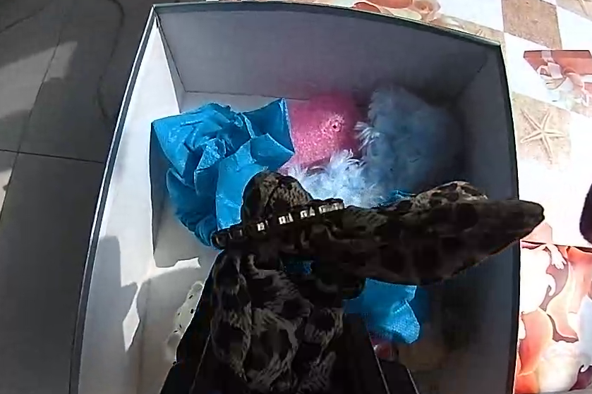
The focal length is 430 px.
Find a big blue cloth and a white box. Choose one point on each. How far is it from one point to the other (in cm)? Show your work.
Big blue cloth: at (213, 146), depth ≈ 24.7 cm
White box: at (240, 53), depth ≈ 26.3 cm
Difference across the image ≈ 6.5 cm
Depth difference = 26.3 − 24.7 = 1.6 cm
Total distance = √(difference across the image² + depth difference²) = √(6.5² + 1.6²) = 6.7 cm
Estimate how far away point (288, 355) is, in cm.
9.4
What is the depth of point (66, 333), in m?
0.81
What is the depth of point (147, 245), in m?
0.27
